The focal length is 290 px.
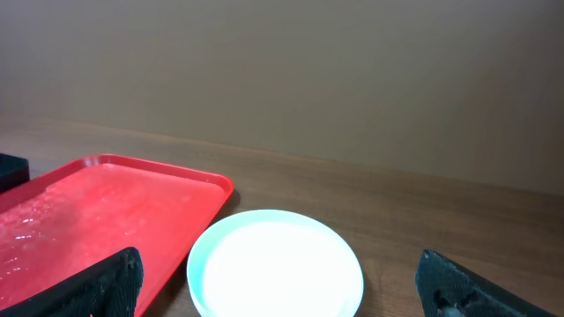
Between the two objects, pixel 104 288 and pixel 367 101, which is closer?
pixel 104 288

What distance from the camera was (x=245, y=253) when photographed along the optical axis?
34.1 centimetres

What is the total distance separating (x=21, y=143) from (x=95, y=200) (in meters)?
0.32

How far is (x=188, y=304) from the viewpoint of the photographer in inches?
11.15

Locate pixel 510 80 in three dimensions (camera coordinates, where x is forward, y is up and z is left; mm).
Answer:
(493, 134, -403)

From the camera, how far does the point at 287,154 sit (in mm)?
636

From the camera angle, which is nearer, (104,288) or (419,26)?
(104,288)

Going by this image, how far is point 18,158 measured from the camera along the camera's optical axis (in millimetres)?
439

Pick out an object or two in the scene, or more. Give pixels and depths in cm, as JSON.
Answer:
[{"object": "tray", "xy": [105, 211], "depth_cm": 40.0}, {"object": "plates", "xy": [278, 263], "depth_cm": 33.2}]

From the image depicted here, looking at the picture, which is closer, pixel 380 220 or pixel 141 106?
pixel 380 220

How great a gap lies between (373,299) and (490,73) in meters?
0.45

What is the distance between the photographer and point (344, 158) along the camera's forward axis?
2.021 ft

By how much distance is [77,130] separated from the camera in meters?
0.67

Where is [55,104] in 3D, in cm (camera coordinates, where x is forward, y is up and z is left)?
(71.4, 13.4, 56.6)

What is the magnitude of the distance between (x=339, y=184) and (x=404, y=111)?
192 millimetres

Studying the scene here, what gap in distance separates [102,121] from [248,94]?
39.0 cm

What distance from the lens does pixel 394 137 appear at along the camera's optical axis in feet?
1.89

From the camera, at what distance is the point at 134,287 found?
0.297ft
